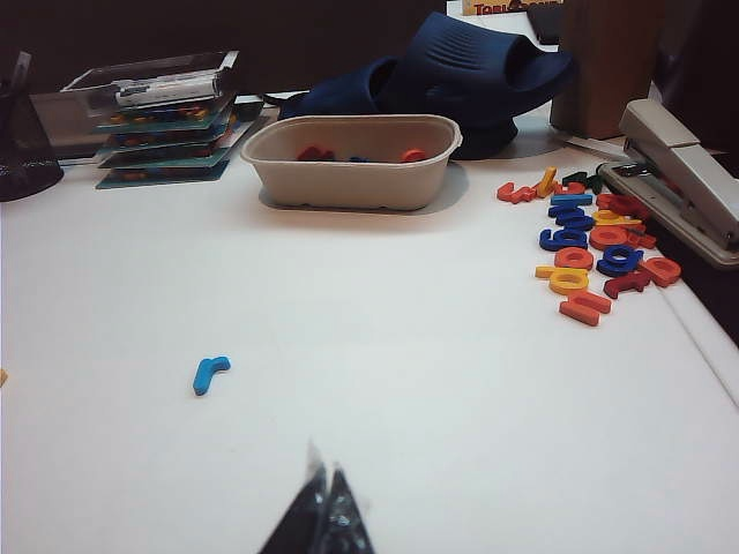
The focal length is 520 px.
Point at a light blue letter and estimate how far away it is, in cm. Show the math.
Location: (209, 372)
Endpoints: (193, 386), (224, 355)
Apparent size = sqrt((224 - 193)**2 + (386 - 355)**2) = 44 px
Real size ~ 2.4 cm
Depth = focal length * real size / apparent size = 520 * 2.4 / 44 = 28.4 cm
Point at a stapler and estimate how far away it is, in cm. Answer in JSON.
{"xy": [682, 174], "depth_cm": 36.4}
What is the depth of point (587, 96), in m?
0.501
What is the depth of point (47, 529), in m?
0.231
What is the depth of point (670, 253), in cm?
35.9
